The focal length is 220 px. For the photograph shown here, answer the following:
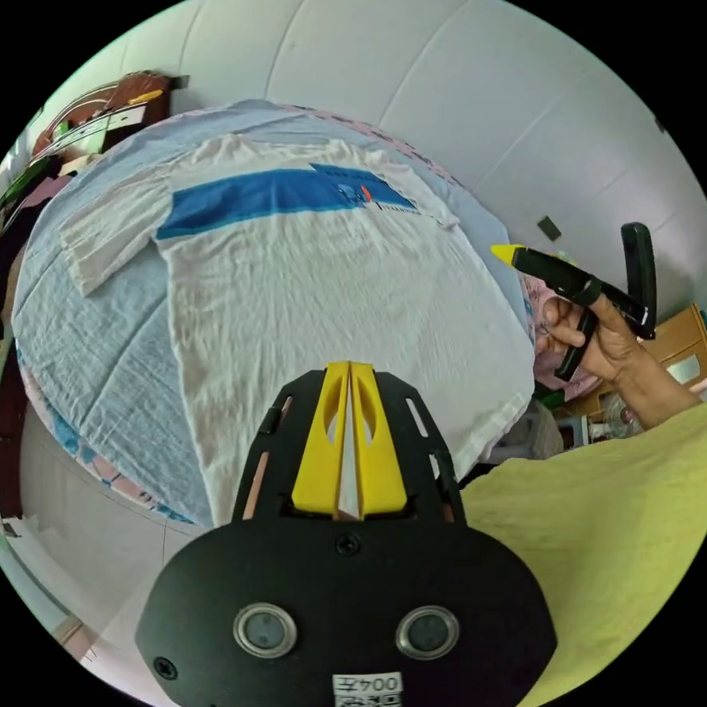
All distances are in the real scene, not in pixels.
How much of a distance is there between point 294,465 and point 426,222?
62.9 cm

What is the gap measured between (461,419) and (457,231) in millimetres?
527

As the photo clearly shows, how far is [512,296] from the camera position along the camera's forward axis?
0.571 metres

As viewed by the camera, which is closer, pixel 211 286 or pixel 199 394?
pixel 199 394

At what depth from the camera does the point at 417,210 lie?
0.536 m

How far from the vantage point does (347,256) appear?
368mm

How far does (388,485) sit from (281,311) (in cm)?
26.7

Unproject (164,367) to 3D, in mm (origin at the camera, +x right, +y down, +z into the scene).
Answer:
(-221, 13, 208)

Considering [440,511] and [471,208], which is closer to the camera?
[440,511]

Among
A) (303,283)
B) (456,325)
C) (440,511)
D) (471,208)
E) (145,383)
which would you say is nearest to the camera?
(440,511)

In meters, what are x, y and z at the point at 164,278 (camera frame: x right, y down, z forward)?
(-0.262, -0.109, 0.239)

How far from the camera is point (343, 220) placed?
0.403 meters

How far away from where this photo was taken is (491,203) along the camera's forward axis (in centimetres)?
114.5

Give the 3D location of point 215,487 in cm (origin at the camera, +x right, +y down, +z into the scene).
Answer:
(-14.3, 13.6, 18.0)

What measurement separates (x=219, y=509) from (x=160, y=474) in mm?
77

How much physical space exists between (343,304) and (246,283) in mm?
141

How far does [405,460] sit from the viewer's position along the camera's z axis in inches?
2.76

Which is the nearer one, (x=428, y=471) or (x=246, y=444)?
(x=428, y=471)

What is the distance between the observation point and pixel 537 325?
4.015 ft

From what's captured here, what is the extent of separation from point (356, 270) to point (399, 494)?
354 millimetres

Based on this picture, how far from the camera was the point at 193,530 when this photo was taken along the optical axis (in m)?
0.162

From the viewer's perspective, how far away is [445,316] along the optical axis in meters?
0.406

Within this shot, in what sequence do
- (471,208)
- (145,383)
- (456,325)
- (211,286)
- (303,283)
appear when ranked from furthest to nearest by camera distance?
(471,208)
(456,325)
(303,283)
(211,286)
(145,383)
